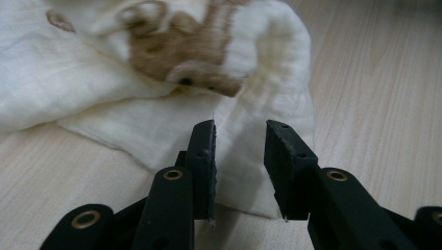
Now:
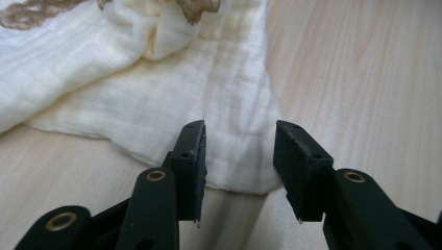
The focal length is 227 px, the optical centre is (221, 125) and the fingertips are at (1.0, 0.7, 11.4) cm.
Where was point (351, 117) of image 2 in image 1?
[365, 122]
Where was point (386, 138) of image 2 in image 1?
[397, 141]
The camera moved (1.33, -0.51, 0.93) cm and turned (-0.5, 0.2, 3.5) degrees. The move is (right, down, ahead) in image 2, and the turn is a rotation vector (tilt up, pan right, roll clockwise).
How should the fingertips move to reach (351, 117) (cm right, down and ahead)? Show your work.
Same point in image 1: (365, 122)
Lens distortion: small
Corrected for the turn = (365, 122) rotated by (0.5, -0.2, -3.5) degrees = (363, 111)
Disparity in x = 363 - 351 = 12 px
Pixels from centre = 363 - 221 = 142 px
Depth = (focal length * move right - pixels from centre * move ahead) / disparity = (227 * 1.33 - 142 * 0.93) / 12 = (301.91 - 132.06) / 12 = 169.85 / 12 = 14.2 cm
Right of the camera = (x - centre x) * depth / focal length = (351 - 221) * 14.2 / 227 = 8.1 cm
Down from the camera = (y - centre y) * depth / focal length = (117 - 125) * 14.2 / 227 = -0.5 cm
Offset = (right, down, depth) - fingertips = (8.1, -0.5, 14.2) - (1.0, 0.7, 11.4) = (7.1, -1.2, 2.8) cm
Would closing now pinch that exact spot? no
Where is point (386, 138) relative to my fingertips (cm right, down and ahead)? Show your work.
Same point in image 1: (397, 141)
Lens distortion: small
Corrected for the turn = (397, 141) rotated by (0.5, -0.2, -3.5) degrees = (396, 128)
Disparity in x = 396 - 386 = 10 px
Pixels from centre = 396 - 221 = 175 px
Depth = (focal length * move right - pixels from centre * move ahead) / disparity = (227 * 1.33 - 175 * 0.93) / 10 = (301.91 - 162.75) / 10 = 139.16 / 10 = 13.9 cm
Right of the camera = (x - centre x) * depth / focal length = (386 - 221) * 13.9 / 227 = 10.1 cm
Down from the camera = (y - centre y) * depth / focal length = (138 - 125) * 13.9 / 227 = 0.8 cm
Offset = (right, down, depth) - fingertips = (10.1, 0.8, 13.9) - (1.0, 0.7, 11.4) = (9.1, 0.1, 2.5) cm
Would closing now pinch that exact spot? no
